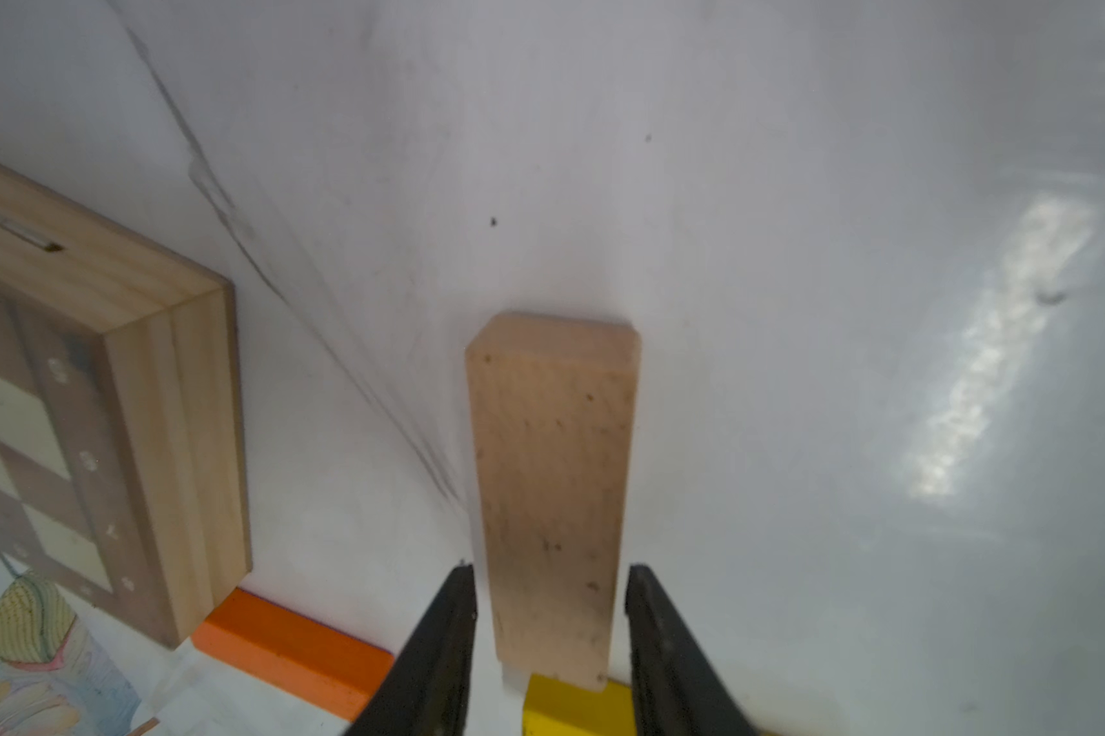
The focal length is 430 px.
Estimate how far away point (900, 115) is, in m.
0.06
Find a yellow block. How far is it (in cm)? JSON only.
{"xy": [571, 720], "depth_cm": 12.1}
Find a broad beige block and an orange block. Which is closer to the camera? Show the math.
Broad beige block: pixel (550, 371), depth ≈ 6.9 cm
Orange block: pixel (330, 669), depth ≈ 15.6 cm
Compare the depths: 6.9 < 15.6
Answer: broad beige block
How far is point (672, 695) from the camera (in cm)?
6.7
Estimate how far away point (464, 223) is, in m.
0.08
